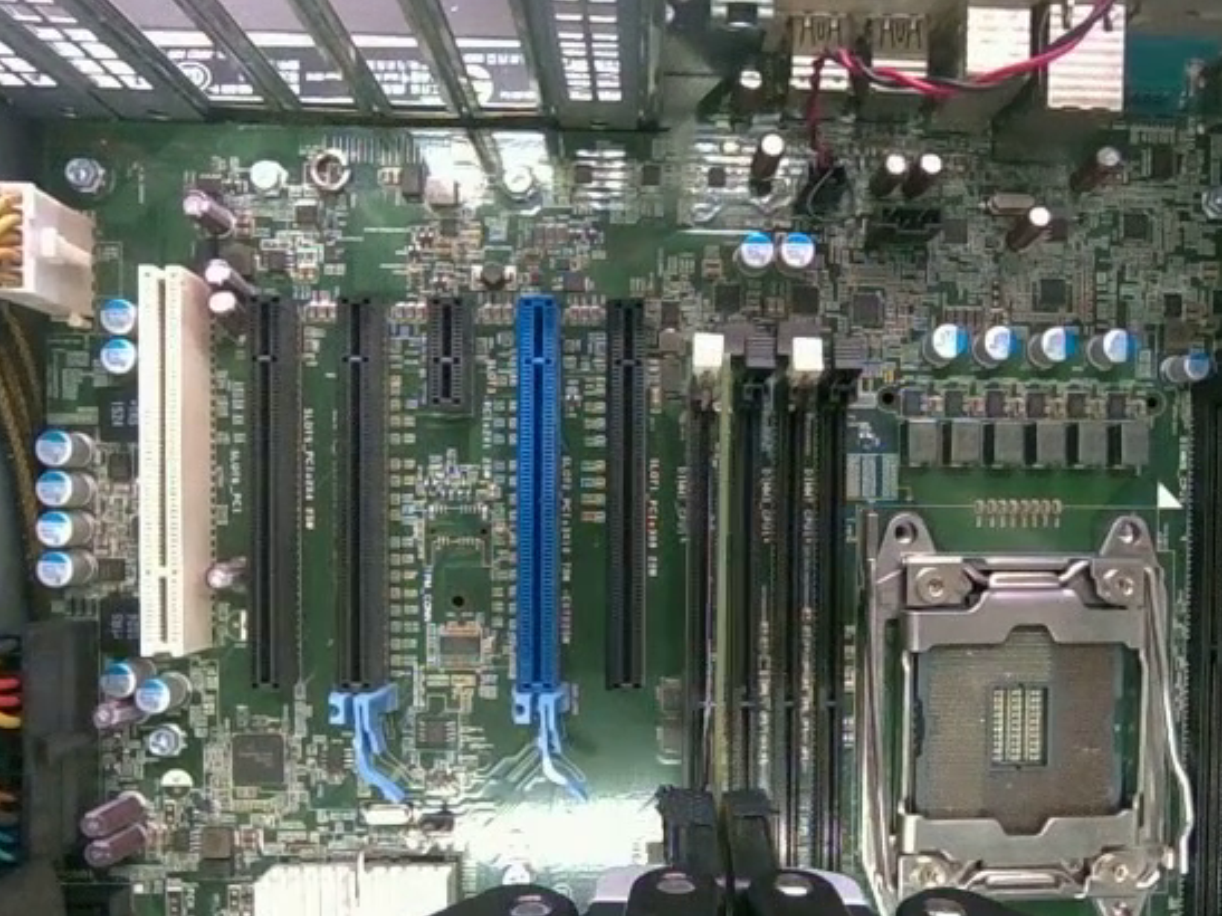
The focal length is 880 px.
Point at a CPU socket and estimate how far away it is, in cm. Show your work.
Location: (1017, 727)
Edges: (1022, 895), (1029, 555)
Apparent size = √((1029 - 1022)² + (895 - 555)²) = 340 px
Actual size ≈ 8.4 cm
Distance from the camera = focal length × actual size / apparent size = 880 × 8.4 / 340 = 21.7 cm
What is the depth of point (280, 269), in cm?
20.7
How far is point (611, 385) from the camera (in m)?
0.205
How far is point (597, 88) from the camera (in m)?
0.192
